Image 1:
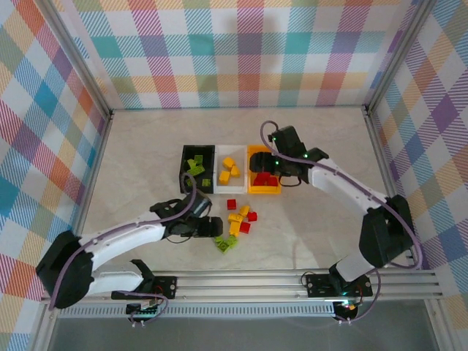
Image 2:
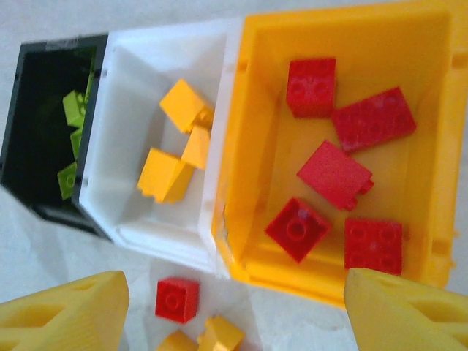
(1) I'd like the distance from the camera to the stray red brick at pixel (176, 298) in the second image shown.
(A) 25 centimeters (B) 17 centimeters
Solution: (A)
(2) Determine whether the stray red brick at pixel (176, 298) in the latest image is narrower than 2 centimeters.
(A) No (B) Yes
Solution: (A)
